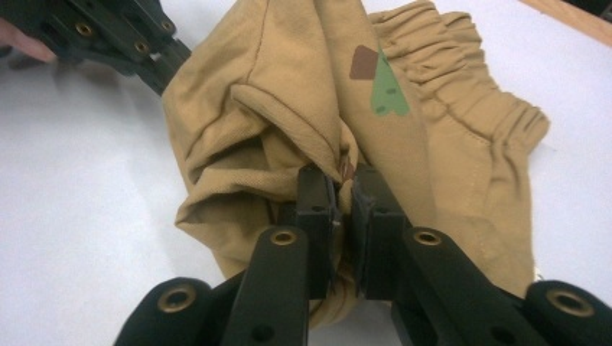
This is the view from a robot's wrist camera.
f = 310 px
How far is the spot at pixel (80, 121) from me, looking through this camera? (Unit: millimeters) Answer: Somewhere near 184 millimeters.
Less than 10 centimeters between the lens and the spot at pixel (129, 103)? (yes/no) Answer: No.
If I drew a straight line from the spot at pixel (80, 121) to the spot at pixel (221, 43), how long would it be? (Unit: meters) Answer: The distance is about 0.136 meters.
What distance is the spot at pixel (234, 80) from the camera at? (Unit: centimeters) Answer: Close to 9.7 centimeters.
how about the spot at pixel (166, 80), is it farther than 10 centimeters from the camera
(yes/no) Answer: Yes.
